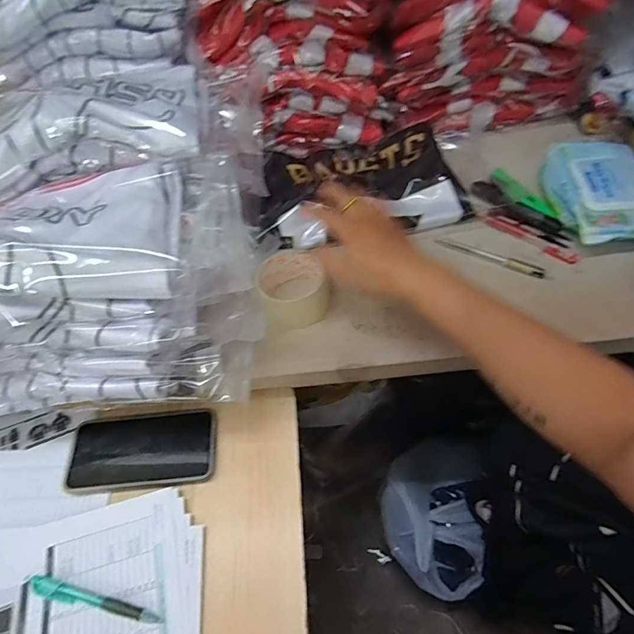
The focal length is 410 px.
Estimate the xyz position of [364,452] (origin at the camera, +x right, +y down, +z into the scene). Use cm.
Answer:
(11.7, 33.4, 99.9)

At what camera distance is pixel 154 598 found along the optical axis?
37.6 centimetres

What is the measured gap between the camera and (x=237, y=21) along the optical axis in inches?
21.00

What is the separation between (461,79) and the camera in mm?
606

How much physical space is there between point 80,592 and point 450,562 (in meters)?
0.657

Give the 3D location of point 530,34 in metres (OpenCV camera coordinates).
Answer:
(0.275, -0.362, 0.550)

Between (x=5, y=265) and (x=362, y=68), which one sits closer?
(x=5, y=265)

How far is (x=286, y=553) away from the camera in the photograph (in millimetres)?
398

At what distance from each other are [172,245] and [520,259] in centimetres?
39.4

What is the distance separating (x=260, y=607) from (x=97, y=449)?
0.296m

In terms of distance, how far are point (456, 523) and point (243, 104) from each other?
0.781 meters

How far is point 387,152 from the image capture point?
63.2 centimetres

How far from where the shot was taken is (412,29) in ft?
1.811

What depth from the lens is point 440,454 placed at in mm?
883

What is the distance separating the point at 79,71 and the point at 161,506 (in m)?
0.567

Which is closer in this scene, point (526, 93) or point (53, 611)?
point (53, 611)

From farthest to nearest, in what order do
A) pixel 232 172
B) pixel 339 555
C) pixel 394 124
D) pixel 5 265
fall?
pixel 339 555 > pixel 394 124 > pixel 232 172 > pixel 5 265

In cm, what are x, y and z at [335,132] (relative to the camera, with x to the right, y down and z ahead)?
(2.8, -28.5, 65.1)

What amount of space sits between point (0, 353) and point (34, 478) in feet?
0.557

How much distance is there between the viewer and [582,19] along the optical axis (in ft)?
1.763

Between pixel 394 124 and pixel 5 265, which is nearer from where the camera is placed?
pixel 5 265

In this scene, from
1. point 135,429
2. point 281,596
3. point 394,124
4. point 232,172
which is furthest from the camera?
point 394,124

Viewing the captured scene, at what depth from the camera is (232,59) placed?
0.567m
